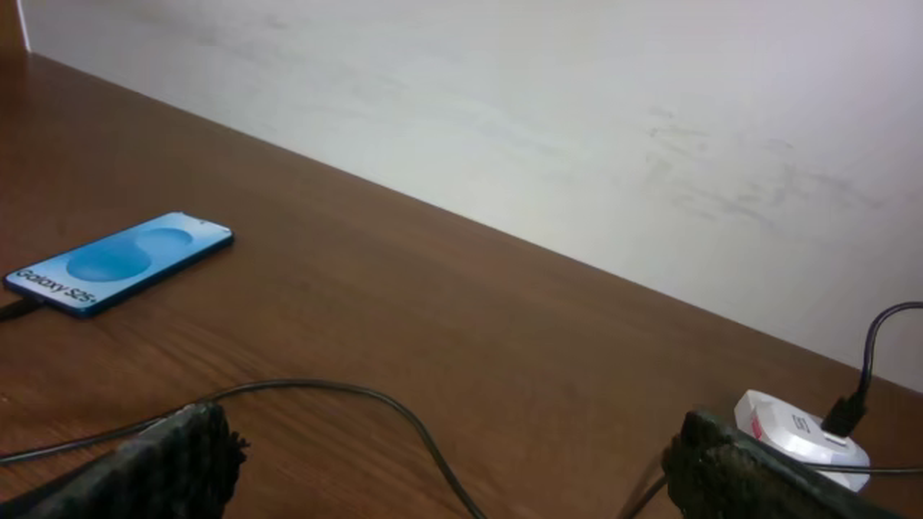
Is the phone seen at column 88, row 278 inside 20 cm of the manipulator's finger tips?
no
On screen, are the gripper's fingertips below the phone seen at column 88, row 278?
yes
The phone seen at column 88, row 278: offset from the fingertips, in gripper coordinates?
left by 28.3 cm; down by 9.0 cm; forward by 24.1 cm
